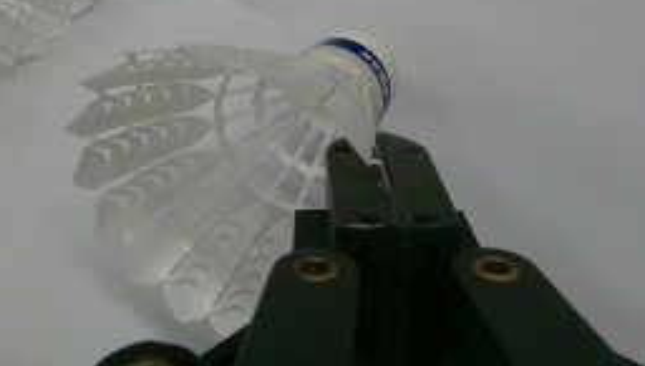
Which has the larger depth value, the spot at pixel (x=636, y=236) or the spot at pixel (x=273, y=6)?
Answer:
spot at pixel (x=273, y=6)
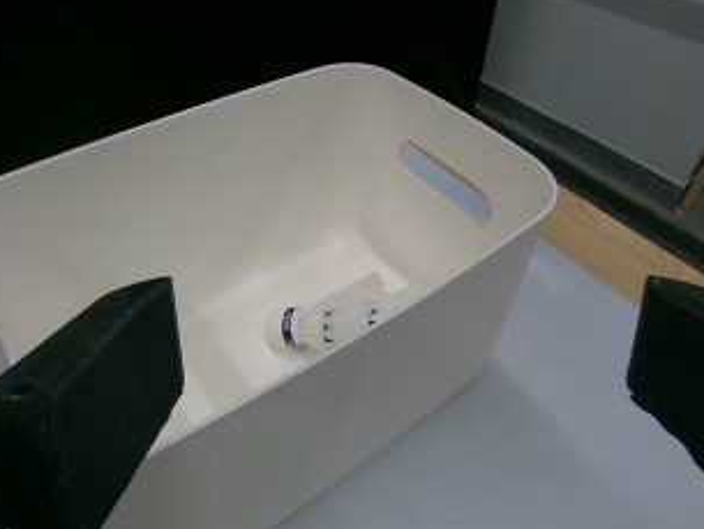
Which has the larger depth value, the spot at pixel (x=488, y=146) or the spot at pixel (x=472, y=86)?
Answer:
spot at pixel (x=472, y=86)
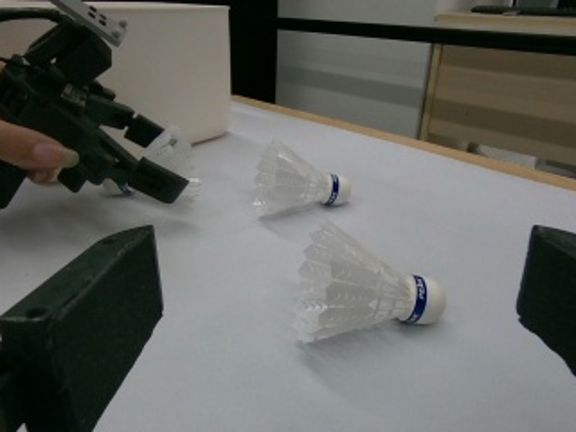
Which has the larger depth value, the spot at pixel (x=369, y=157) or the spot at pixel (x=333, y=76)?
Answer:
spot at pixel (x=333, y=76)
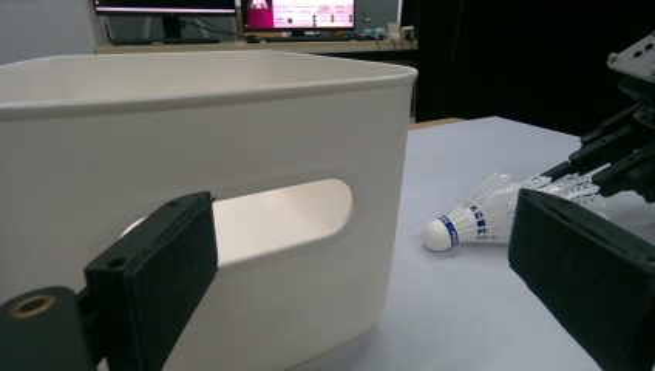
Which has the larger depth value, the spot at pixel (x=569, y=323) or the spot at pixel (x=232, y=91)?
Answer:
spot at pixel (x=232, y=91)
